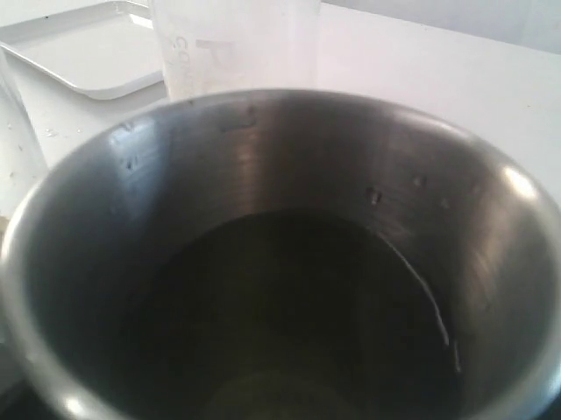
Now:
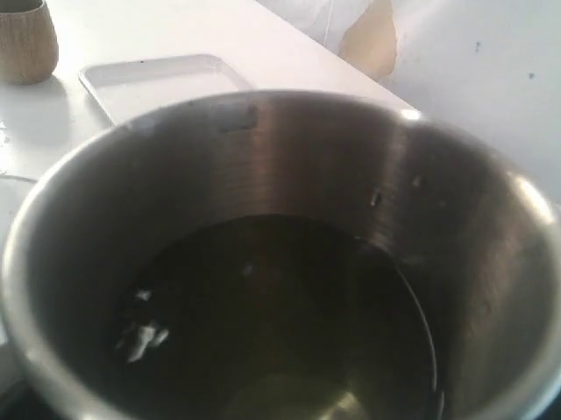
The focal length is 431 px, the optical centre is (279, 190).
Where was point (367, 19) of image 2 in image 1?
out of view
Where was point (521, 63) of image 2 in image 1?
out of view
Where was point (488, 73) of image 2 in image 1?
out of view
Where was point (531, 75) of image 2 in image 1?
out of view
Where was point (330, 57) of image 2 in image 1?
out of view
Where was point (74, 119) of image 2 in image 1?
out of view
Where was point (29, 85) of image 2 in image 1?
out of view
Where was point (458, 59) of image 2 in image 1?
out of view
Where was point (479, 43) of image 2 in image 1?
out of view
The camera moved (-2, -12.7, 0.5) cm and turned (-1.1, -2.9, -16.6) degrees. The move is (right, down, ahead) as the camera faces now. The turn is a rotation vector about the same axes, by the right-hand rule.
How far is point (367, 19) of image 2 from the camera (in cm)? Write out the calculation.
Same point in image 1: out of view, so can't triangulate
Depth by eye ≈ 68.8 cm
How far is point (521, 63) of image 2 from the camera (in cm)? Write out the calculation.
Same point in image 1: out of view, so can't triangulate
Depth by eye ≈ 51.0 cm
